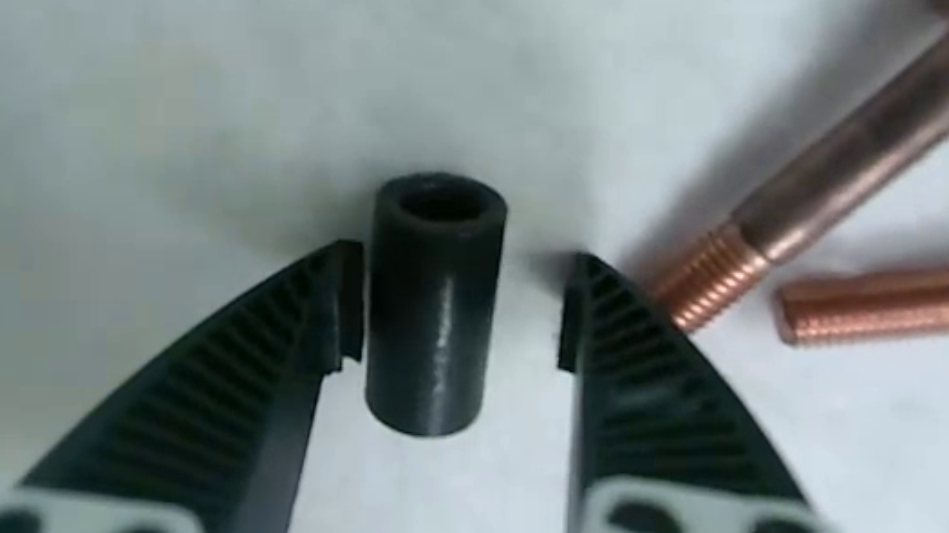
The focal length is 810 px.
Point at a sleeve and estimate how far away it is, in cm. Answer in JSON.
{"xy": [438, 300], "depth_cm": 12.0}
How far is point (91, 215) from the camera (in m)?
0.131
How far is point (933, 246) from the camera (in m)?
0.127
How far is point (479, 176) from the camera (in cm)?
12.6
